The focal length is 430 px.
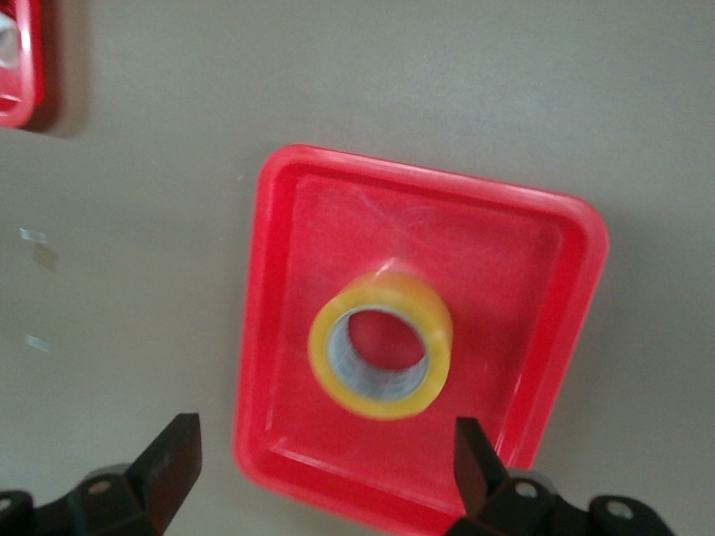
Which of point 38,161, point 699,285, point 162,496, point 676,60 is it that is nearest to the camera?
point 162,496

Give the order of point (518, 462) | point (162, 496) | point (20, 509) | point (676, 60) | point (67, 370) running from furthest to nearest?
1. point (67, 370)
2. point (518, 462)
3. point (676, 60)
4. point (162, 496)
5. point (20, 509)

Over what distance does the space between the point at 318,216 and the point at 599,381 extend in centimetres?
26.7

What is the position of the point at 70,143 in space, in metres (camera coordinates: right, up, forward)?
(-0.284, 0.124, 0.420)

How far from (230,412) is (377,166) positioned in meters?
0.302

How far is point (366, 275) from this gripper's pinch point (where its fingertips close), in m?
0.209

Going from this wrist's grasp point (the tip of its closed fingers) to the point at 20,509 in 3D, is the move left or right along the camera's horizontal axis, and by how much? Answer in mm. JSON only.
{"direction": "left", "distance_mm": 67}

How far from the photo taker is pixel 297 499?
419mm

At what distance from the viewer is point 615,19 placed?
0.283 meters

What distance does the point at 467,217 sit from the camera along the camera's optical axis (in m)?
0.339

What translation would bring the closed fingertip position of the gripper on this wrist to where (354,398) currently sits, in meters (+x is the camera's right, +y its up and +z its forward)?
(0.006, -0.045, 0.188)

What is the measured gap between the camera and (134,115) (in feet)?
1.295

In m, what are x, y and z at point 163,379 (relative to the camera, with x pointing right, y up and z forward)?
(-0.213, -0.119, 0.466)

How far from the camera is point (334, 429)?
0.424 metres

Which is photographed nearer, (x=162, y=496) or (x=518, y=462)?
(x=162, y=496)

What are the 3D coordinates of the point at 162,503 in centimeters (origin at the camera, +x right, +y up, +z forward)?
(-5.6, -6.6, 12.1)

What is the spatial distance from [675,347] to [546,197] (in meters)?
0.158

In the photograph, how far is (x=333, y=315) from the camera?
0.337 metres

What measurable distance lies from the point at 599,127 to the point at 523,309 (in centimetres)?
14.4

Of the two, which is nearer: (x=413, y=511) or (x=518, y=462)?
(x=518, y=462)

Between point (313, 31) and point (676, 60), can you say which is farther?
point (313, 31)

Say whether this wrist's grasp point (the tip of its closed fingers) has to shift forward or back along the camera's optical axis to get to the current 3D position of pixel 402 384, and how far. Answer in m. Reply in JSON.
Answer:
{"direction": "forward", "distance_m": 0.197}

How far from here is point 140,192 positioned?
1.358ft

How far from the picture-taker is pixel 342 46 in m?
0.332

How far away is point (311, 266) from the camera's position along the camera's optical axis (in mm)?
386

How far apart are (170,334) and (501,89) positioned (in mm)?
384

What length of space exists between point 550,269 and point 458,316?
8.1 centimetres
